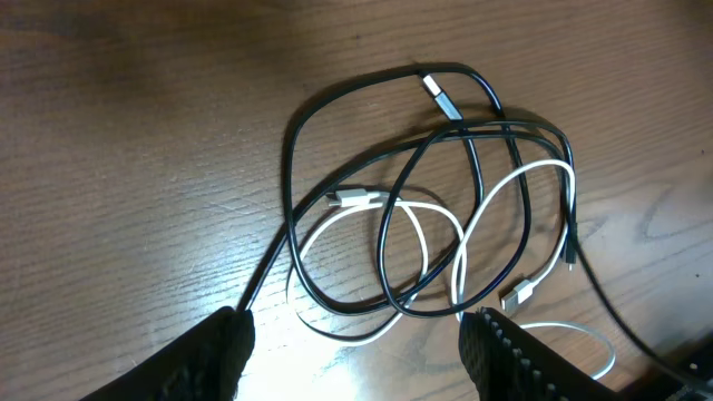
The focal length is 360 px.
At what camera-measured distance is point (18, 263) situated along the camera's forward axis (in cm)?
15.1

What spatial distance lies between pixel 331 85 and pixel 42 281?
0.159 meters

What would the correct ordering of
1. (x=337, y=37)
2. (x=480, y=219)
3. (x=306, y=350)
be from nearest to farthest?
1. (x=337, y=37)
2. (x=306, y=350)
3. (x=480, y=219)

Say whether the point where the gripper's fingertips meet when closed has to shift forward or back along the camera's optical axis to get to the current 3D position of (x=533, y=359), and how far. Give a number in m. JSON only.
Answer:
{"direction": "back", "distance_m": 0.027}

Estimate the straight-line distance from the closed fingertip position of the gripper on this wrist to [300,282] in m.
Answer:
0.112

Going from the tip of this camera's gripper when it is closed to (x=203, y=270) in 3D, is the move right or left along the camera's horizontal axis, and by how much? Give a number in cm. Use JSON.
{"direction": "left", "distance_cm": 7.7}

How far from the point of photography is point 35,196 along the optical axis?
5.85 inches

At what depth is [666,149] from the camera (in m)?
0.310

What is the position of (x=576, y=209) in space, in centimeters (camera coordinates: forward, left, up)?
(28.0, -16.9, -0.7)

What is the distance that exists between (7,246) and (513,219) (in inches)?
10.89

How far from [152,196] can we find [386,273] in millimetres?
134

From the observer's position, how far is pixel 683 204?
33.6 cm

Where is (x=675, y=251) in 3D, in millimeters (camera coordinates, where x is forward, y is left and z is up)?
(346, -306, -48)

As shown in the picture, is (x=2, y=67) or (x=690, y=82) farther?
(x=690, y=82)

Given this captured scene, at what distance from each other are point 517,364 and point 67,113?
183mm

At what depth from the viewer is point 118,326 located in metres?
0.171

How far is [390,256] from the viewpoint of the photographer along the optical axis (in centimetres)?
22.2

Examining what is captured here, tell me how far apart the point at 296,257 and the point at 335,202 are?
0.036 meters

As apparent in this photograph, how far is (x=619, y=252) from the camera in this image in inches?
12.29

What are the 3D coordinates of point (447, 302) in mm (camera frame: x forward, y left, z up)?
(247, -60, -69)

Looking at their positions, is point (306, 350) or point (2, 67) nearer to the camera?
point (2, 67)

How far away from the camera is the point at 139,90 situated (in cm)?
15.6

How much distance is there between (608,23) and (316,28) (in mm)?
218

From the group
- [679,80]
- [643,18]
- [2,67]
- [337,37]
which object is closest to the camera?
[2,67]

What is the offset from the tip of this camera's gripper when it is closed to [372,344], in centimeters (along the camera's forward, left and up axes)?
(13.6, -0.9, -5.8)

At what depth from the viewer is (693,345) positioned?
39.4cm

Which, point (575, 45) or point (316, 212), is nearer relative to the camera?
point (316, 212)
